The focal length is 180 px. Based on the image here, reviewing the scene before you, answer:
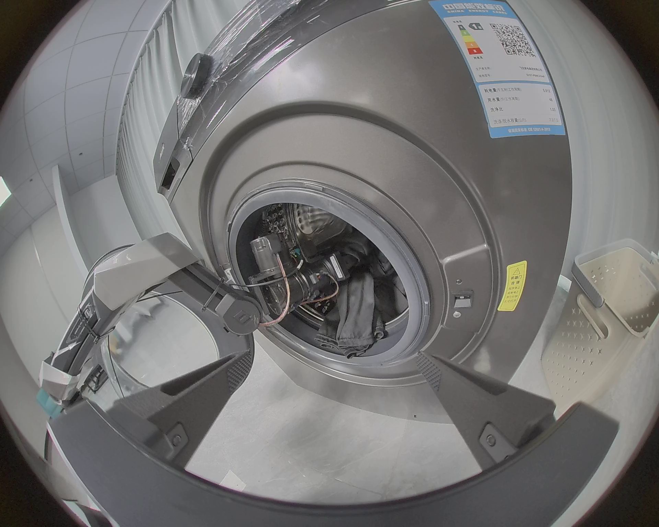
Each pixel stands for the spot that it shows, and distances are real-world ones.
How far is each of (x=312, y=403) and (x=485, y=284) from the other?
25.36 inches

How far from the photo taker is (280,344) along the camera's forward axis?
40.0 centimetres

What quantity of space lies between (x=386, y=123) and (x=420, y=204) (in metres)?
0.065

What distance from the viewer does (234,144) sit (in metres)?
0.162

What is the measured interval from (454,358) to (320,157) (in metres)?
0.280

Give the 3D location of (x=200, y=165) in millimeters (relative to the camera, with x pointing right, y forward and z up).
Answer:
(-179, 194, 136)

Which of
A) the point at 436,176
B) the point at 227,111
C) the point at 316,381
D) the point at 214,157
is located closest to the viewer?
the point at 436,176

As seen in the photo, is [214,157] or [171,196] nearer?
[214,157]

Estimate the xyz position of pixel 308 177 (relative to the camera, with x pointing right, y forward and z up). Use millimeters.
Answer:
(-20, 156, 80)

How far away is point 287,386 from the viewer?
612 mm

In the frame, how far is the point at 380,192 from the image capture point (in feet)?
0.448

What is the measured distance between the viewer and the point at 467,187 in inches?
3.92

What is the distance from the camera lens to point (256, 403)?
56.7 cm

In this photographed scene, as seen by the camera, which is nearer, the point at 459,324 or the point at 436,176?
the point at 436,176

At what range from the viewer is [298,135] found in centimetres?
13.3

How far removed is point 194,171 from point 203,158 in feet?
0.123

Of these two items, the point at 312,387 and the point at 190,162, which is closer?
the point at 190,162

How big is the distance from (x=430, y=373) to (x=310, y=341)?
305 mm

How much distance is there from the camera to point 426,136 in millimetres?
94

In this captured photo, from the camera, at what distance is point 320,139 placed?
129mm

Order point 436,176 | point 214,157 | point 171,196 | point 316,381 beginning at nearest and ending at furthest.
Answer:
point 436,176, point 214,157, point 171,196, point 316,381

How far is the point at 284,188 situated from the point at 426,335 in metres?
0.229

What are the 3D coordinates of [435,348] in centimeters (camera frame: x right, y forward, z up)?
(13.4, 19.5, -10.9)
